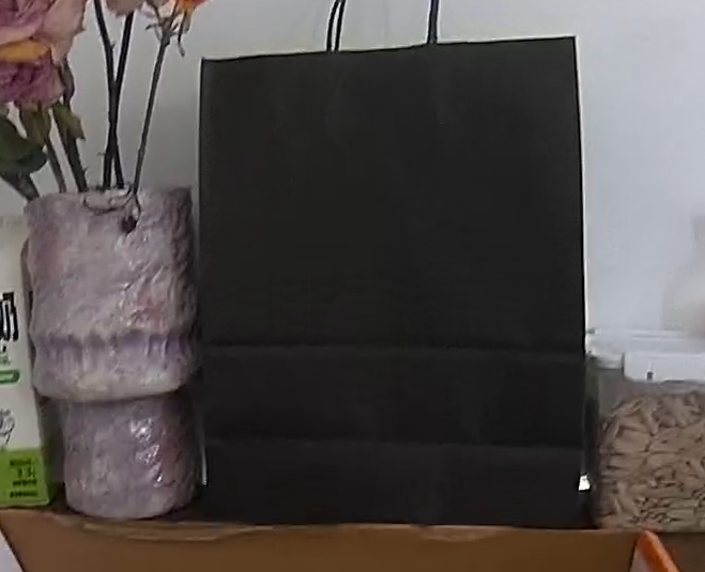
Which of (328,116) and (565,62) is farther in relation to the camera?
(328,116)

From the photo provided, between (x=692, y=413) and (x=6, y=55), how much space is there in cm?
48.2

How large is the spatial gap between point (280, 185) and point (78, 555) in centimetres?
27.0

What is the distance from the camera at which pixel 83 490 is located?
0.563m

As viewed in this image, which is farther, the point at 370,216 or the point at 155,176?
the point at 155,176

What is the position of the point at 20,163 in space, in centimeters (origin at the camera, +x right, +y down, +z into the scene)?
(-23.4, -9.7, 53.7)

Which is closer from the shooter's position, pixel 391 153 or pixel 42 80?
pixel 42 80

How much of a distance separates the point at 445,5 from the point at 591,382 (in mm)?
307

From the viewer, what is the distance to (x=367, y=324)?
51.6 centimetres

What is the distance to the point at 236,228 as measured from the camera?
52.8 centimetres

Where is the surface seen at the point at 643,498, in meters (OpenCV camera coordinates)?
(0.198, 0.135, 0.497)

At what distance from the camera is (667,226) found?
586mm

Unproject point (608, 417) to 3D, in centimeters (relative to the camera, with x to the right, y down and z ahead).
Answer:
(16.7, 8.0, 49.6)

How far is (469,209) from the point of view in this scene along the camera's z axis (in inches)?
19.68

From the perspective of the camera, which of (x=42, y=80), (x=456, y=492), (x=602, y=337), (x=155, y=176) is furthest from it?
(x=155, y=176)

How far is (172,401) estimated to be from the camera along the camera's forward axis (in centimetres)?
56.8

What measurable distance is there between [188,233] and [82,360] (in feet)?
0.396

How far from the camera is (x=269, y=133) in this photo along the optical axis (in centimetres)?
52.7

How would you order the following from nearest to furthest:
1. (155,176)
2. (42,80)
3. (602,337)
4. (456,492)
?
(42,80)
(456,492)
(602,337)
(155,176)

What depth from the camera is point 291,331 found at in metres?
0.524

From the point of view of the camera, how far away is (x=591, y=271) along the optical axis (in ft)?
1.964

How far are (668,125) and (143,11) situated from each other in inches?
15.91

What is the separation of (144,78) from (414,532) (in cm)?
41.7
